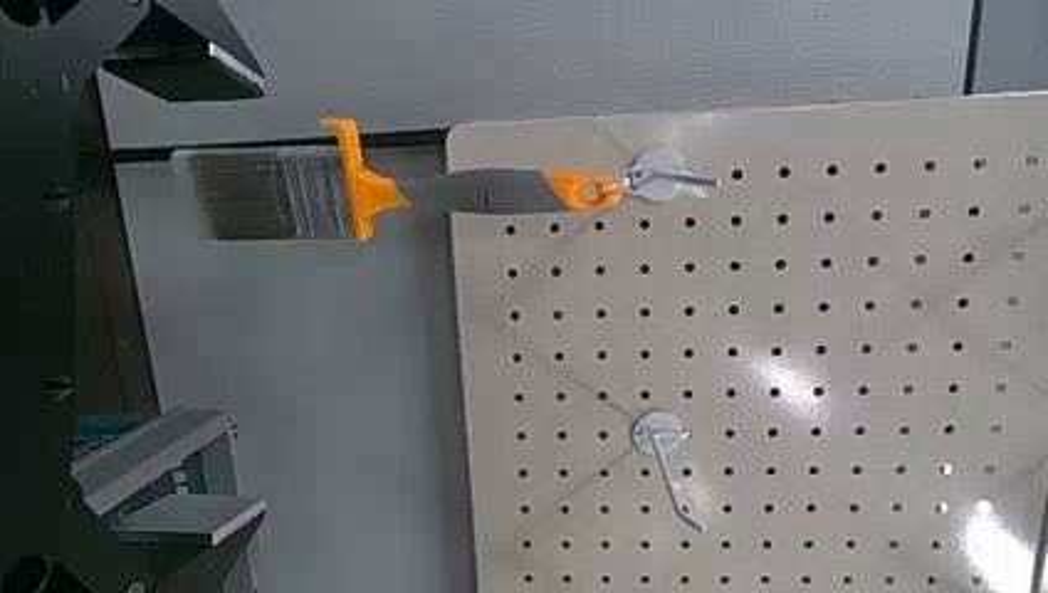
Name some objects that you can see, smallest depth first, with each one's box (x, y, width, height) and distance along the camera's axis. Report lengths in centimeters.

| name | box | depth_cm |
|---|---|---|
| white pegboard hook | [623, 146, 96, 57] | 31.9 |
| white pegboard | [450, 96, 598, 497] | 35.4 |
| white pegboard hook | [630, 413, 74, 121] | 36.5 |

